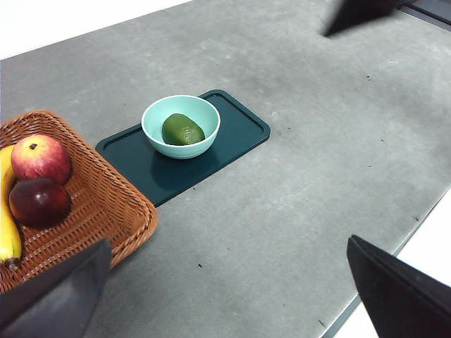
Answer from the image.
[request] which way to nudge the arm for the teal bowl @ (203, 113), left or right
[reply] left
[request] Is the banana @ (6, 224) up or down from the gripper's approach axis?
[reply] down
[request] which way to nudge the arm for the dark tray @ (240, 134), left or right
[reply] right
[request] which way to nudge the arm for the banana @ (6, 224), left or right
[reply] left
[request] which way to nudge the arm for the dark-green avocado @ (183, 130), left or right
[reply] left
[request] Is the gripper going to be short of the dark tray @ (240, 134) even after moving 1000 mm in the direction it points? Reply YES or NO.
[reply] NO
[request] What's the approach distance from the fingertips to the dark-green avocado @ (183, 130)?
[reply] about 37.3 cm
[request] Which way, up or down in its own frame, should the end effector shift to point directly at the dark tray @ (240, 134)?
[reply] down
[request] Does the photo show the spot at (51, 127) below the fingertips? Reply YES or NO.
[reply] NO
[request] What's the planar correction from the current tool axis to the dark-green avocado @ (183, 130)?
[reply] left 7.4 cm / down 4.4 cm
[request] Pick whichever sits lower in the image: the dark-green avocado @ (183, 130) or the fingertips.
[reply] the fingertips
